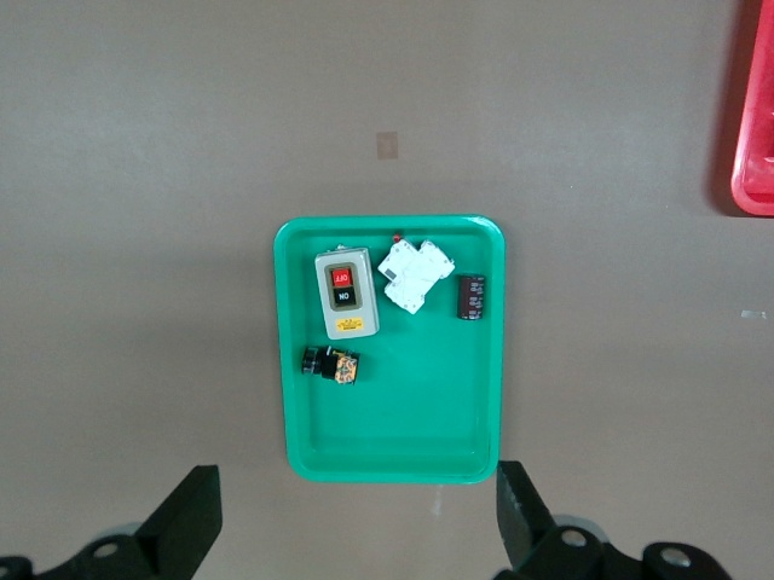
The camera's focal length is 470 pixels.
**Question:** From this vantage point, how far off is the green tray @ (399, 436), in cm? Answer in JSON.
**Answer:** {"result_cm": 60.5}

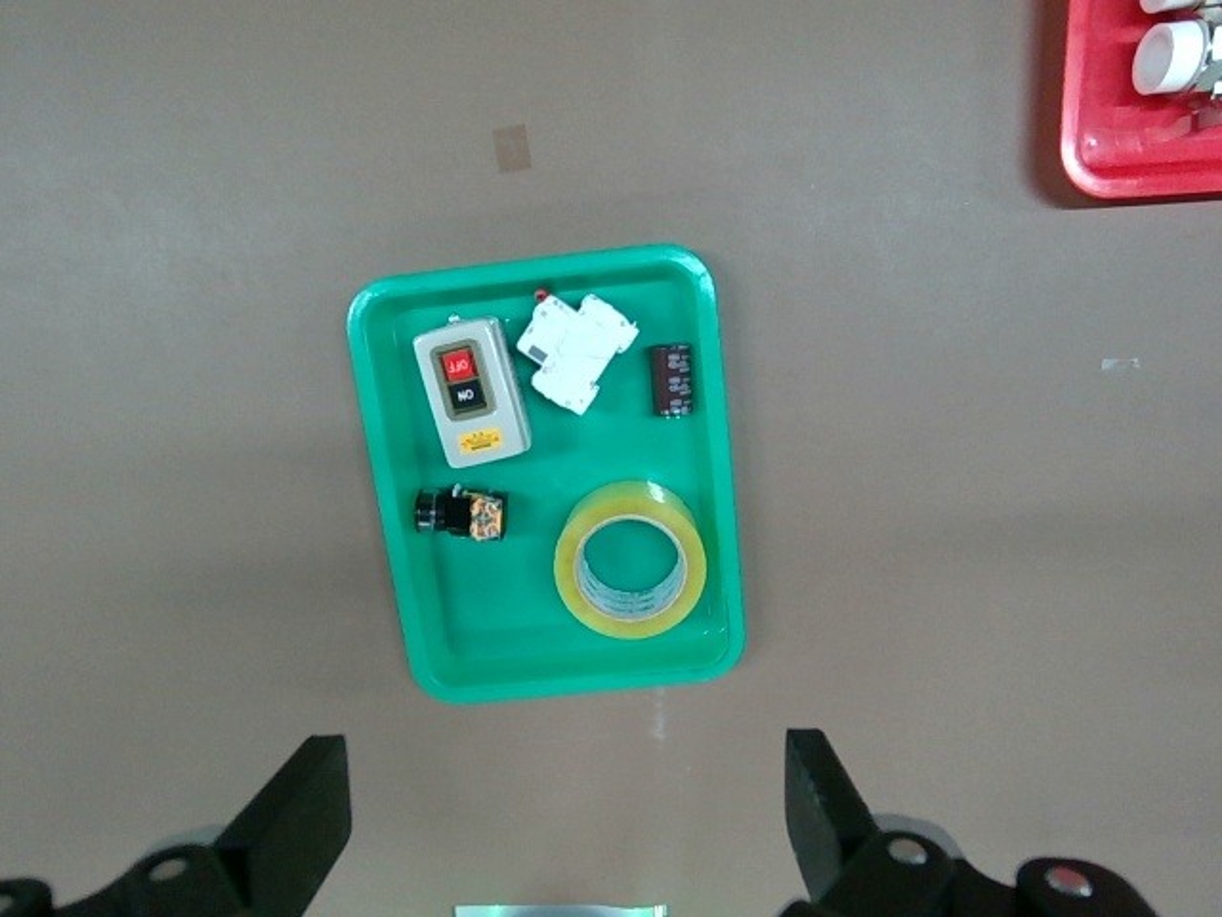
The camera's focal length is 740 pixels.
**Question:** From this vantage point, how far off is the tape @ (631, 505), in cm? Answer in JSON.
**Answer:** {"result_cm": 53.0}

